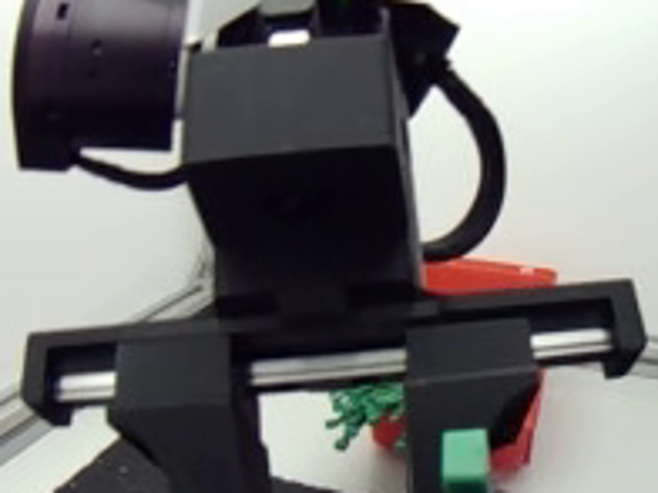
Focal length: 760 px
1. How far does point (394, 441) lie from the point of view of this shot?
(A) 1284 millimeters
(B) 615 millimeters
B
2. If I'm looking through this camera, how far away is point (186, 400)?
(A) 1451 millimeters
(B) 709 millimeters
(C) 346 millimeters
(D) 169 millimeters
D
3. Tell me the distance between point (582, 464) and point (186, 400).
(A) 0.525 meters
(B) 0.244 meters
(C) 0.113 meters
A
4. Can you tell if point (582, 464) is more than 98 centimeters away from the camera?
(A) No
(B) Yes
A
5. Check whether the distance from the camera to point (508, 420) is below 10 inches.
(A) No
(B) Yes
B
